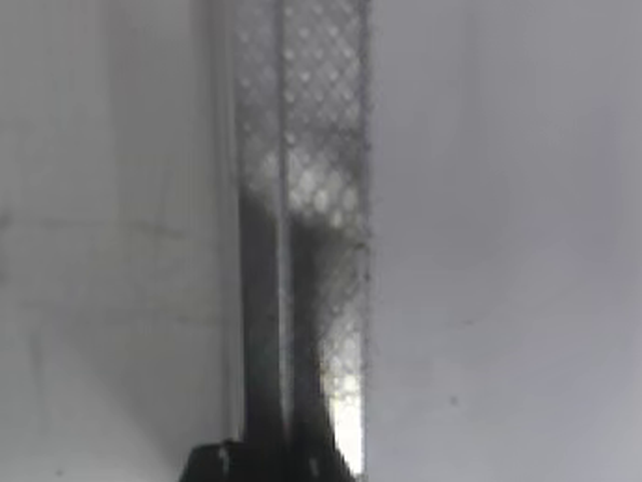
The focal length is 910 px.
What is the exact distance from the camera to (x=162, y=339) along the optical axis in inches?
4.56

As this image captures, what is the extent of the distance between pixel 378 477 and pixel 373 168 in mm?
43

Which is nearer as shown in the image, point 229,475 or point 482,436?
point 229,475

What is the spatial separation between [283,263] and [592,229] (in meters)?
0.040

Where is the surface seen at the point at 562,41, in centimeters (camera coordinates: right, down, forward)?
(2.8, -2.4, 11.4)

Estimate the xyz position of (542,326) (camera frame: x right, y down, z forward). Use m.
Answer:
(0.029, 0.011, 0.123)

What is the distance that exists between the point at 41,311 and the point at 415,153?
5.1 cm

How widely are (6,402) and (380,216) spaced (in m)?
0.056

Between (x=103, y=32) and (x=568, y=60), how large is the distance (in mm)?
55

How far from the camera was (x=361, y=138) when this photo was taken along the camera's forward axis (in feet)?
0.366

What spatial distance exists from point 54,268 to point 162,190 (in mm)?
17

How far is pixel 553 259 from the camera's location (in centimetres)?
12.0

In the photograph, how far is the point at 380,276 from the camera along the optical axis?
11.7 centimetres

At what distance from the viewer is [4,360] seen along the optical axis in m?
0.115

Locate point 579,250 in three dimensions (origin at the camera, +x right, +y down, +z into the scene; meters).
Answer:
(0.033, 0.001, 0.121)

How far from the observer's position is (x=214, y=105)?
4.26 inches

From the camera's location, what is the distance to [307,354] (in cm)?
11.7

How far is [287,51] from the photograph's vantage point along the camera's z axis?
4.21 inches

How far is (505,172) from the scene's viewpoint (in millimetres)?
117

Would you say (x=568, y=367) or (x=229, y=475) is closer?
(x=229, y=475)
